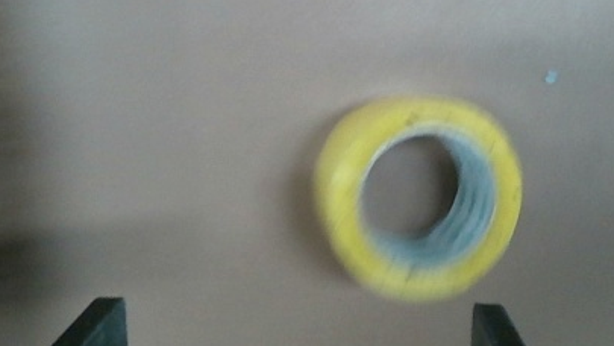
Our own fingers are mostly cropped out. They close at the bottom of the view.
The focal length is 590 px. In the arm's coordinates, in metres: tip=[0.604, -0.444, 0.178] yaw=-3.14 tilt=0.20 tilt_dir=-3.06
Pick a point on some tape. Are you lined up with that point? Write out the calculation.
Tape: at (419, 198)
Spot straight below the gripper: (255, 198)
Gap right in the image ≈ 0.101 m
Gap up in the image ≈ -0.006 m
Image right, in the arm's axes = (cos(yaw), sin(yaw)) = (cos(-3.14), sin(-3.14)) = (-1.000, -0.002)
Image up, in the arm's axes = (-sin(yaw), cos(yaw)) = (0.002, -1.000)
Move = gap right × image right + gap up × image up = 0.101 × (-1.000, -0.002) + (-0.006) × (0.002, -1.000) = (-0.101, 0.006) m
Target = tip + move = (0.604, -0.444) + (-0.101, 0.006) = (0.503, -0.438) m
Length of the move = √((-0.101)² + 0.006²) = 0.101 m
Lined up (within 0.02 m)? 0.101 ≥ 0.02, so no
